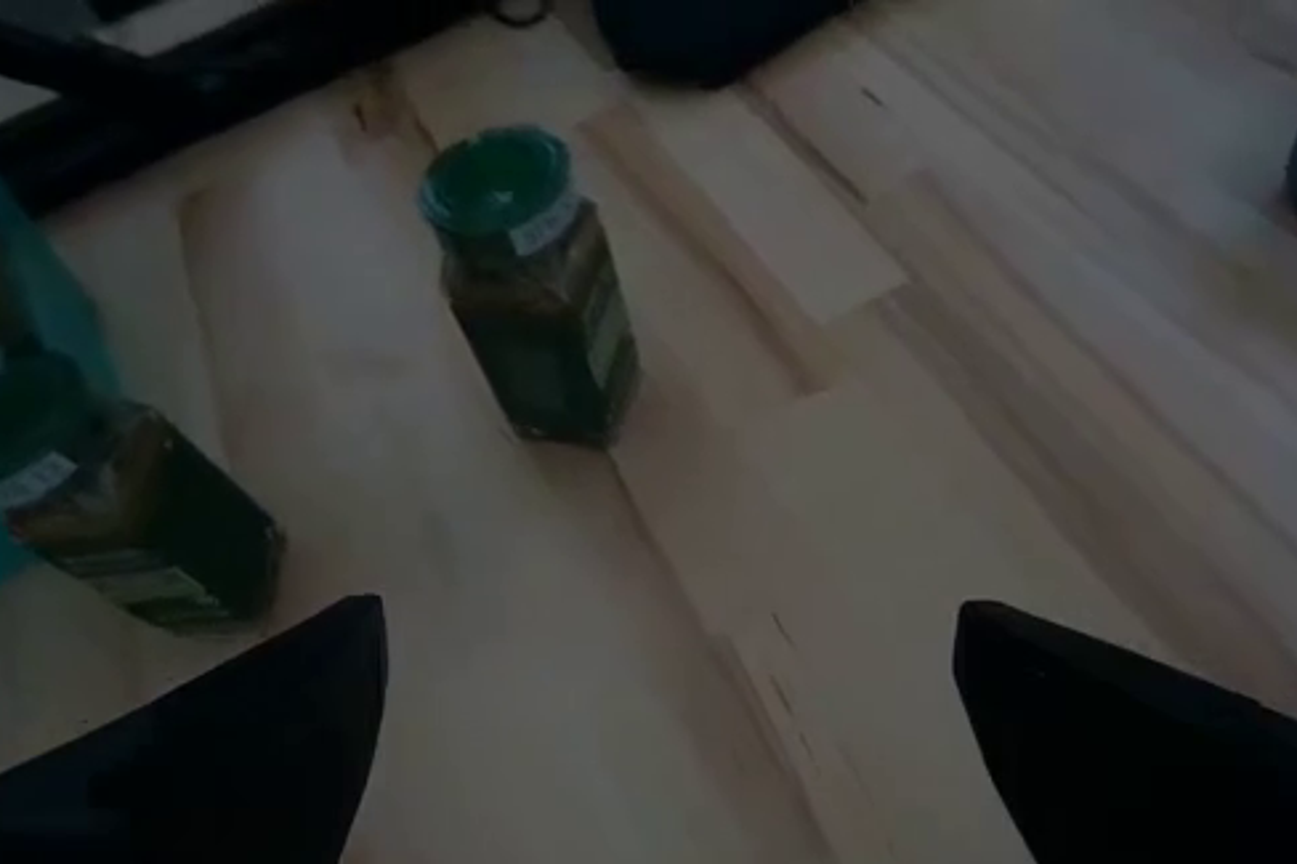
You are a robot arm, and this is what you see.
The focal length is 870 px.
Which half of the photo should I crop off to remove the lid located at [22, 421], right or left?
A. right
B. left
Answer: B.
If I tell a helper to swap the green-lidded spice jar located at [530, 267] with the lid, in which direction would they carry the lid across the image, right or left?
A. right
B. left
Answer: A.
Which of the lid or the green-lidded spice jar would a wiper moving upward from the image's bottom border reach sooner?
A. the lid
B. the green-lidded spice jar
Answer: A.
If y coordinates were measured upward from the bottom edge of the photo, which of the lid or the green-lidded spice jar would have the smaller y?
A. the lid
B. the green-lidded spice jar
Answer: A.
